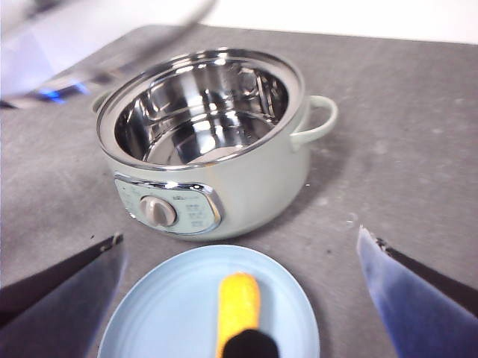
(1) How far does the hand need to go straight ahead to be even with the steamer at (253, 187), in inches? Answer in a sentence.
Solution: The approach-axis offset between the TCP and the steamer at (253, 187) is 7.7 inches.
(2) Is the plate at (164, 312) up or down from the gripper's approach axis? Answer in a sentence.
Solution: In the end effector's frame, pointing straight at the plate at (164, 312) requires the gripper to move down.
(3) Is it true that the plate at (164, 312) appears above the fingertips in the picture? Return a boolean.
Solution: False.
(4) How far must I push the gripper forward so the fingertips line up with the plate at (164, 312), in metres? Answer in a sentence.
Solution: Along where the gripper points, the separation between its tips and the plate at (164, 312) is 0.158 metres.
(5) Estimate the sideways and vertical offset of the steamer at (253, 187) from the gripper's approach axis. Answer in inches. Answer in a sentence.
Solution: The in-plane displacement from the gripper axis to the steamer at (253, 187) amounts to 0.4 inches right and 2.3 inches down.
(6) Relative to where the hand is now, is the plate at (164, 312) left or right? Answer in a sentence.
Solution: The plate at (164, 312) is positioned to the gripper's left.
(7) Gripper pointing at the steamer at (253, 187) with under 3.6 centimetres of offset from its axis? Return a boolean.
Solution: false
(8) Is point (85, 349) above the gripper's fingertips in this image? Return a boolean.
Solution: False.
